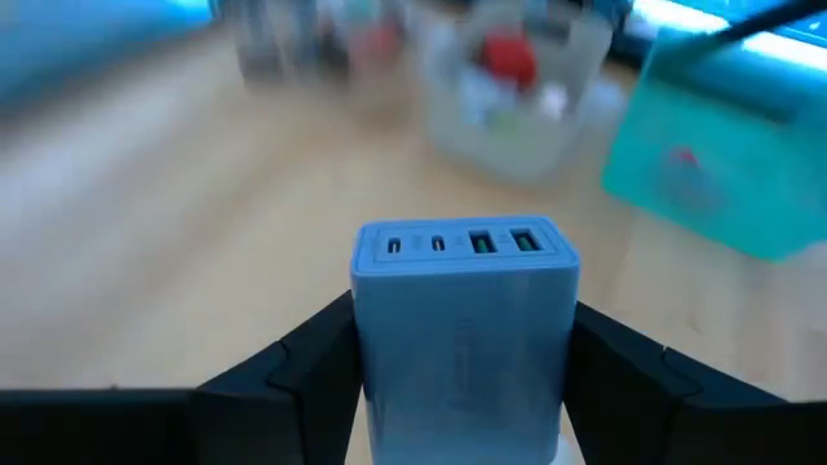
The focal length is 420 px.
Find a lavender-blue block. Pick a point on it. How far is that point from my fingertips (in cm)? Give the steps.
Where the fingertips would meet: pixel (456, 309), depth ≈ 11.0 cm
Lavender-blue block: pixel (465, 323), depth ≈ 8.2 cm
Forward = object depth − fingertip depth = 8.2 − 11.0 = -2.8 cm
Right of the fingertips ≈ -0.1 cm
Down from the fingertips ≈ -0.2 cm
Total distance = √(forward² + right² + down²) = √((-2.8)² + (-0.1)² + (-0.2)²) = 2.8 cm
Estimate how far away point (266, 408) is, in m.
0.051
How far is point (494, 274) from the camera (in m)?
0.079
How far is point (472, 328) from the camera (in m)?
0.083
